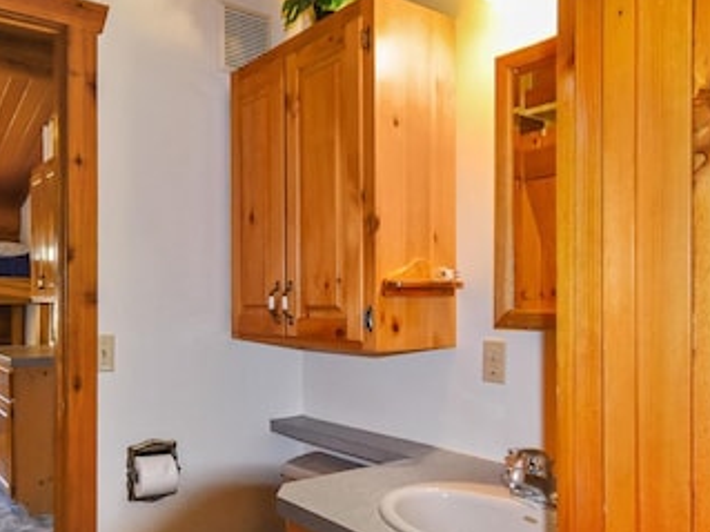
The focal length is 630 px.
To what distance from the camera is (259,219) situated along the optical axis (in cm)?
211

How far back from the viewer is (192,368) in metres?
2.13

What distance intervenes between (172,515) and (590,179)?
180cm

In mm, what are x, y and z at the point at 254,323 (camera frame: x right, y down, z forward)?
(-348, 199, 2098)

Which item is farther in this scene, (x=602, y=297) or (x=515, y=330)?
(x=515, y=330)

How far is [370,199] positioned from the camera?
1.73 meters

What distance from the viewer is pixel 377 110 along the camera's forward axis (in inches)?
68.4

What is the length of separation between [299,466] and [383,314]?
2.50 ft

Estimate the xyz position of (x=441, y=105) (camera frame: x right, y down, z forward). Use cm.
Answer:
(23, -45, 190)

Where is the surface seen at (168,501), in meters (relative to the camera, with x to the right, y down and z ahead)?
(-0.64, 0.80, 2.03)

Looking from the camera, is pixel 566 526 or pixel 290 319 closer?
pixel 566 526

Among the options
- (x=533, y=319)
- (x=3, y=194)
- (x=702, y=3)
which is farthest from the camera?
(x=3, y=194)

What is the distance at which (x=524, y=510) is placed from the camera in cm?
143

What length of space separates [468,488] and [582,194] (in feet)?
3.07

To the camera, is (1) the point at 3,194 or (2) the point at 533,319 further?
(1) the point at 3,194

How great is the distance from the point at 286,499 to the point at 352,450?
2.54ft

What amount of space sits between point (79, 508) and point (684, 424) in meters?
1.71

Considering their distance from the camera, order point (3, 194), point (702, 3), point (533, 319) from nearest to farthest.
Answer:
point (702, 3)
point (533, 319)
point (3, 194)

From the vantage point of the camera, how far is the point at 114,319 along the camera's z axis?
1.94m

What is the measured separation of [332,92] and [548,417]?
1.06 meters

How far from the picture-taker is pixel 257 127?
2133 mm

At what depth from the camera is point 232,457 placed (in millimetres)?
2220

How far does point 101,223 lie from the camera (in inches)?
75.6
